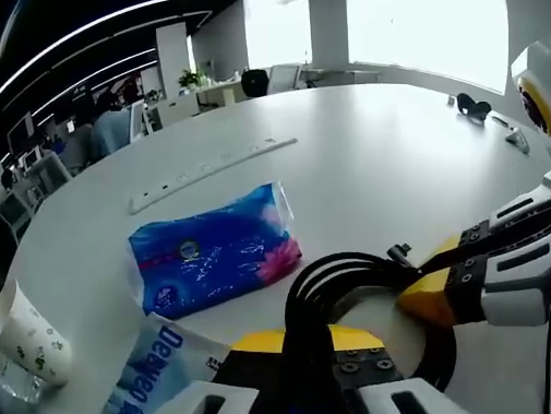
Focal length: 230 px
What's the range from the camera to the white table at pixel (387, 158)? I need it in cm. Number only.
30.5
What is the distance between the camera and the blue tissue pack at pixel (211, 248)? I need it in cm. Number only.
18.0
Pixel (104, 190) further away than the wipes packet at pixel (151, 377)?
Yes.
does the camera sit more than 10 cm from pixel (295, 178)
Yes.
Any idea how far the blue tissue pack at pixel (211, 248) is from pixel (159, 212)? I need it in cm. Number only.
13.4
